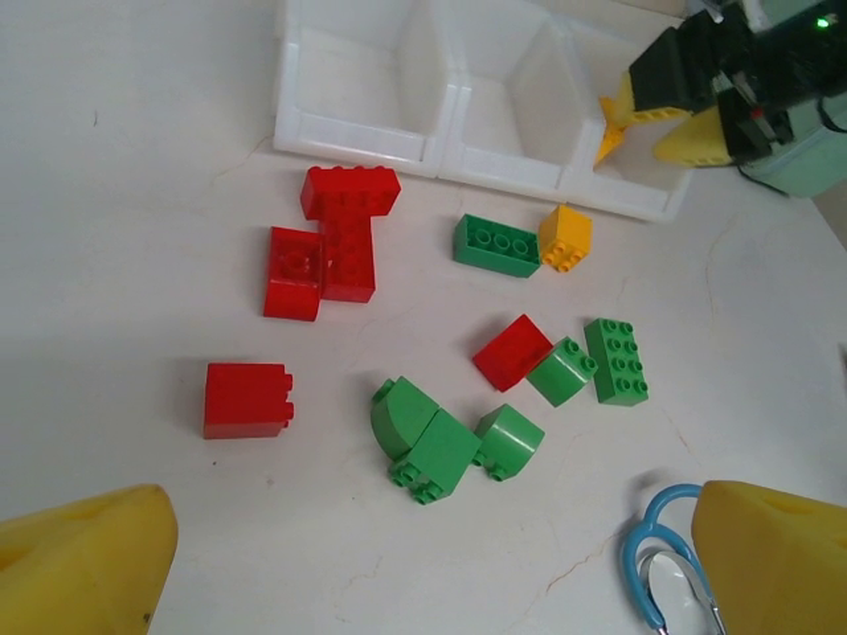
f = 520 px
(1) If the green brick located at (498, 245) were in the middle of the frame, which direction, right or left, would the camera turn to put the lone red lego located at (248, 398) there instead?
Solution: left
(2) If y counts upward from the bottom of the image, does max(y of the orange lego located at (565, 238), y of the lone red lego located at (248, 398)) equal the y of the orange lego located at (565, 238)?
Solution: yes
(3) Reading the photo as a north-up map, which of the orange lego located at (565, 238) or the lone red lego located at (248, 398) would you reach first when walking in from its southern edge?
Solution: the lone red lego
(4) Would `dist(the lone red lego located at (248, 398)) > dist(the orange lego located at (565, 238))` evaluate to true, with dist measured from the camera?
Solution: no
